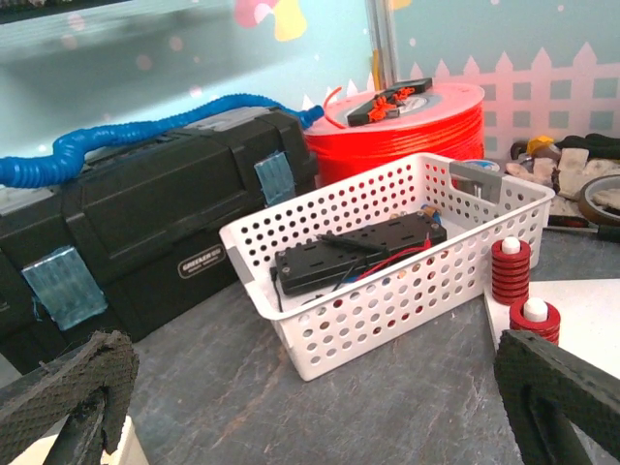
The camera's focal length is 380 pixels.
At what distance from the camera does the spot at pixel (472,259) appear?
A: 35.0 centimeters B: 21.2 centimeters C: 12.9 centimeters D: 7.8 centimeters
-> A: 35.0 centimeters
Depth of the spot at pixel (386,190) from the viewer?
A: 54.0 centimeters B: 96.8 centimeters
-> A: 54.0 centimeters
Which one is more in the foreground, the spot at pixel (470,311) or the spot at pixel (412,208)?
A: the spot at pixel (412,208) B: the spot at pixel (470,311)
-> B: the spot at pixel (470,311)
The spot at pixel (597,310) — depth?
A: 10.5 centimeters B: 31.0 centimeters C: 18.0 centimeters D: 53.4 centimeters
-> B: 31.0 centimeters
how far away is the spot at pixel (291,344) from the camera in this shot
A: 19.4 centimeters B: 30.8 centimeters
-> B: 30.8 centimeters
The spot at pixel (597,310) is how far from the spot at pixel (470,311)?
A: 10.1 centimeters B: 6.6 centimeters C: 23.4 centimeters D: 15.4 centimeters
-> A: 10.1 centimeters
From the camera, how far is the spot at pixel (543,404)?
A: 5.3 centimeters B: 7.7 centimeters
-> B: 7.7 centimeters
